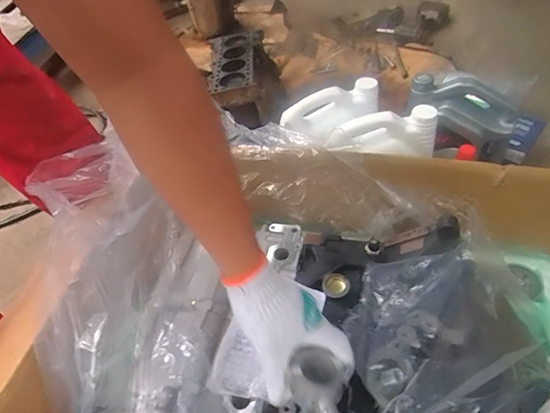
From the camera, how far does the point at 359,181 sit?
628 mm

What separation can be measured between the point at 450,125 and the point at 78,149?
0.738 metres

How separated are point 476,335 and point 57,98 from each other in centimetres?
69.8

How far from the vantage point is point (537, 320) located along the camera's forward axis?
56.2 cm

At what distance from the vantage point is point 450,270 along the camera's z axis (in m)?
0.515

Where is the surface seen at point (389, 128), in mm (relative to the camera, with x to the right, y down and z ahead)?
(226, -152, 757)

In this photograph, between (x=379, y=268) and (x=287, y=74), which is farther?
(x=287, y=74)

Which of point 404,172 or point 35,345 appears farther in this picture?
point 404,172

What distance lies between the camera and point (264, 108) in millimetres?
1058

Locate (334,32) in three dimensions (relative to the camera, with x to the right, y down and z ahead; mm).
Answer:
(255, -735, 1640)

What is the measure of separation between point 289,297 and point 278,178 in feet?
0.930

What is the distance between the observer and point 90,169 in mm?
689

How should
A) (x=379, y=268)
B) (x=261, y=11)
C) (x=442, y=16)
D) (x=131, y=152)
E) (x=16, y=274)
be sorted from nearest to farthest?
(x=131, y=152)
(x=379, y=268)
(x=16, y=274)
(x=442, y=16)
(x=261, y=11)

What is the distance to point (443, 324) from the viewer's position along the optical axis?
479 millimetres

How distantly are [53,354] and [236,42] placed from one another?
985mm

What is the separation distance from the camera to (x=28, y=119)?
0.587 m

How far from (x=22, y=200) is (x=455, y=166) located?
117.0cm

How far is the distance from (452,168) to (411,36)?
108.8 cm

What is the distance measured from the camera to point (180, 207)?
38.4 cm

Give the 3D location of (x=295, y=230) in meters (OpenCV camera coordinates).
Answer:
(0.037, 0.042, 0.674)

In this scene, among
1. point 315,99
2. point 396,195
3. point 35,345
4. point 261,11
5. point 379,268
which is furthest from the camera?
point 261,11

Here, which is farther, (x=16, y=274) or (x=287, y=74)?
(x=287, y=74)

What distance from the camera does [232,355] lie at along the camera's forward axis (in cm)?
52.6
